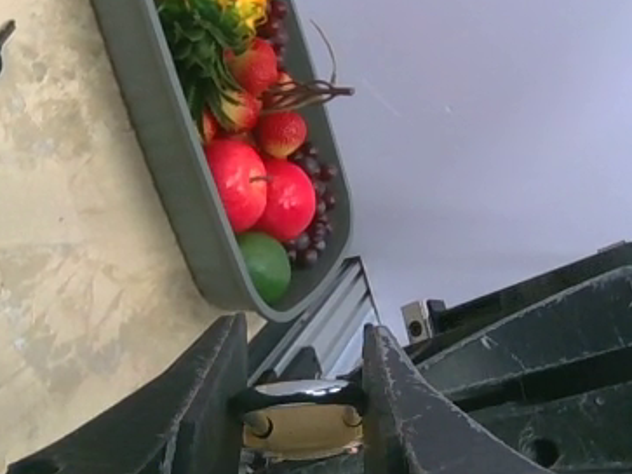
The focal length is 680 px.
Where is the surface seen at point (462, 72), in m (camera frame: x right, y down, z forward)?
(0.162, -0.183, 0.743)

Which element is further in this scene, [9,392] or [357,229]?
[357,229]

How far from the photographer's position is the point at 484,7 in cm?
70.9

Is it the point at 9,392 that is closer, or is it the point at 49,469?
the point at 49,469

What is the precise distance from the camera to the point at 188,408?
0.09 metres

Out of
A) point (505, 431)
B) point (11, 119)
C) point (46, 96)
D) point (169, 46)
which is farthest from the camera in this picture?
point (169, 46)

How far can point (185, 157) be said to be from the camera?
1.675 ft

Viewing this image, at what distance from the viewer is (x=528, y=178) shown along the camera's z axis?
75.9 cm

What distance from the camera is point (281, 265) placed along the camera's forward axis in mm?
585

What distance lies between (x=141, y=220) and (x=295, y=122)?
154 millimetres

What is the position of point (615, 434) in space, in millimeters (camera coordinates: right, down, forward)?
(82, 54, 183)

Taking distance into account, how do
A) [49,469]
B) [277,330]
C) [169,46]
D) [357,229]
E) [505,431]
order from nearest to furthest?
[49,469]
[505,431]
[169,46]
[277,330]
[357,229]

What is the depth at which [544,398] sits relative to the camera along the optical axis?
194 millimetres

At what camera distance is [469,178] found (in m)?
0.79

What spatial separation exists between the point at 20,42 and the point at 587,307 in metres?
0.40

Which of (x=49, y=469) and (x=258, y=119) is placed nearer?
(x=49, y=469)

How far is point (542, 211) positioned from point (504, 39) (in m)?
0.20

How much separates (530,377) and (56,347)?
0.33 metres

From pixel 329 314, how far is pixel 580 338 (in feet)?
1.96

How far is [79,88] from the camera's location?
1.600ft

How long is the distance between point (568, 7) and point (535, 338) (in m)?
0.58

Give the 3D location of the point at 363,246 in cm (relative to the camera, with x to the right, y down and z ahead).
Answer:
(6.1, 1.2, 86.9)

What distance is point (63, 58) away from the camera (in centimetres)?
47.8
